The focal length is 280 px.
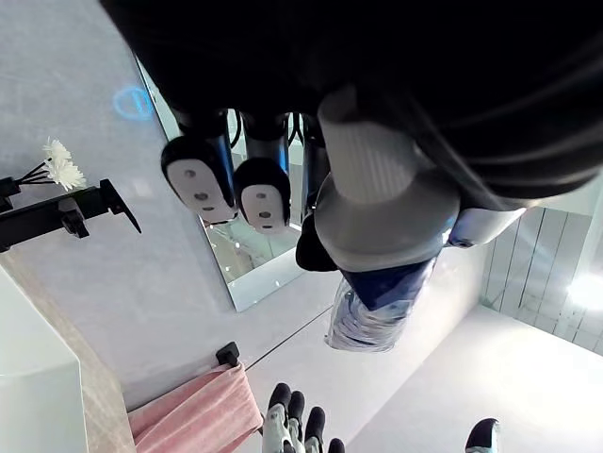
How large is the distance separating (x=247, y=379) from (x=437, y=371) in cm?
117.1

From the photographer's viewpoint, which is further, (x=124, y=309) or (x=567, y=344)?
(x=567, y=344)

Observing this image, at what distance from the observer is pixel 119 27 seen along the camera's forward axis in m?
0.060

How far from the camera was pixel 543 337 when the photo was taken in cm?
164.4

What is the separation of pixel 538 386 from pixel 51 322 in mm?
1913

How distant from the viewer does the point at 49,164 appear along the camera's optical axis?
1.310 ft

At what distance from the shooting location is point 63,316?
47.1cm

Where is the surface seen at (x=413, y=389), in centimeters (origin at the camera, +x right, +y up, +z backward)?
(53.2, -77.1, -147.4)

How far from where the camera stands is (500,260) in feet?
5.751

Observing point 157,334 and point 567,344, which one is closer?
point 157,334

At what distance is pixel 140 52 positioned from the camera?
0.063 meters

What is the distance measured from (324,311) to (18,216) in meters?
0.835

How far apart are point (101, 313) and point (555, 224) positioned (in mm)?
1939

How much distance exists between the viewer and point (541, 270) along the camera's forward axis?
5.307 ft

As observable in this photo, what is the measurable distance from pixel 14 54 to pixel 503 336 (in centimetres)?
217.1

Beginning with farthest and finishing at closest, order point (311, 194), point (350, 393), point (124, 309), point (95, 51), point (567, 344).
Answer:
point (567, 344), point (350, 393), point (124, 309), point (95, 51), point (311, 194)

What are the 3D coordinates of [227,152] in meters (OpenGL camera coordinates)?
(-0.028, 0.029, -0.098)

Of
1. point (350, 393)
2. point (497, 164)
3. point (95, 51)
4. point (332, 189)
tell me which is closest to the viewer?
point (497, 164)

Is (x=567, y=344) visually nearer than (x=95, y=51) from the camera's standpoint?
No

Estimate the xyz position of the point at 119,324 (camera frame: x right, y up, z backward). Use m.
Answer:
(-0.395, -0.177, -0.598)

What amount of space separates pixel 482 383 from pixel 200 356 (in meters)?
1.425

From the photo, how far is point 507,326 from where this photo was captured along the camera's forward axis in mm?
1730

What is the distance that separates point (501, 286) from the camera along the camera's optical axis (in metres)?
1.805
